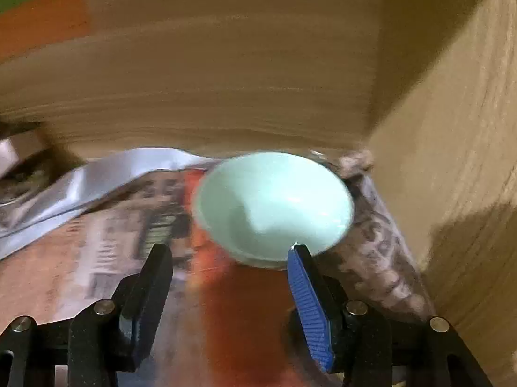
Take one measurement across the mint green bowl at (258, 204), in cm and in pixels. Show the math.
Actual span ≈ 14.4 cm
Edge pixels: (193, 210), (352, 210)
Span in pixels = 352 - 193 = 159 px
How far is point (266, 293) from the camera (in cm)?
23.6
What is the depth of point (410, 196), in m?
0.222
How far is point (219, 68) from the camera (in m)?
0.293
